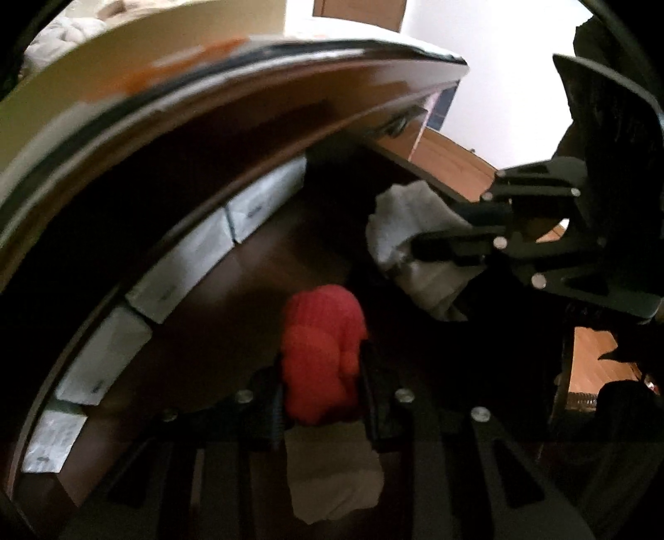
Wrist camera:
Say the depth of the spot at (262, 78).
70 millimeters.
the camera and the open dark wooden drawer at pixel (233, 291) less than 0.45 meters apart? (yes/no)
Yes.
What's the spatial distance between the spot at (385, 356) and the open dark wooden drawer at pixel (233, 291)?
129 millimeters.
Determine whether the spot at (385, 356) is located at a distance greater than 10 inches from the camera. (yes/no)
No.
